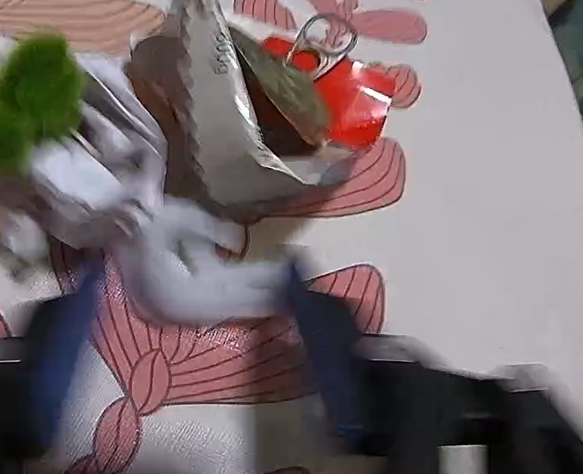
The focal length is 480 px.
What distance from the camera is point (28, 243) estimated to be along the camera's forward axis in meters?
0.100

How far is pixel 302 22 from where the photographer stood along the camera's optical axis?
0.217 metres

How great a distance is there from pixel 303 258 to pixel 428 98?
0.442 ft

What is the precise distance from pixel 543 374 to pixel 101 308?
0.197 m

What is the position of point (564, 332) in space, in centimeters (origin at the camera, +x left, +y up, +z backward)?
(-14.9, -5.6, -22.4)

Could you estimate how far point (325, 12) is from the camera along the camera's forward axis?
0.757 feet

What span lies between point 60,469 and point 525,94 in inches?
13.89

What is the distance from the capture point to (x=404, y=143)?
0.666 ft

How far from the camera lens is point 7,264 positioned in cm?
10.1

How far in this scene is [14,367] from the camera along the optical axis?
0.070 meters

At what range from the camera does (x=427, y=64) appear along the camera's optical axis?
25.1 cm

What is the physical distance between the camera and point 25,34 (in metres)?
0.134

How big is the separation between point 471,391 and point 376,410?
0.78 inches

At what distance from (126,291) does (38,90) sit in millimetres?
56

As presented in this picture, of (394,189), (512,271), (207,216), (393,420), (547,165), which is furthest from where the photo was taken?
(547,165)

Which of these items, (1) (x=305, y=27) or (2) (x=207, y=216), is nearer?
(2) (x=207, y=216)

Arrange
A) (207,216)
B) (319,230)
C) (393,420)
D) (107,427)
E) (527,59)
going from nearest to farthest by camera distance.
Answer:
(393,420) → (107,427) → (207,216) → (319,230) → (527,59)

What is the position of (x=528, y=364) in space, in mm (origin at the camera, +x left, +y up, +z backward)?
(-110, -61, -194)

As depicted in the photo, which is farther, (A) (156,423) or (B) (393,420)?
(A) (156,423)

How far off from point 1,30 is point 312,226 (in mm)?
126

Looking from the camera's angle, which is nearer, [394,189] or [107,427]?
[107,427]

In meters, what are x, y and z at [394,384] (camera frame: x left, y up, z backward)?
(-0.019, -0.027, -0.083)

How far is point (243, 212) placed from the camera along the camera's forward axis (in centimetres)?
14.0
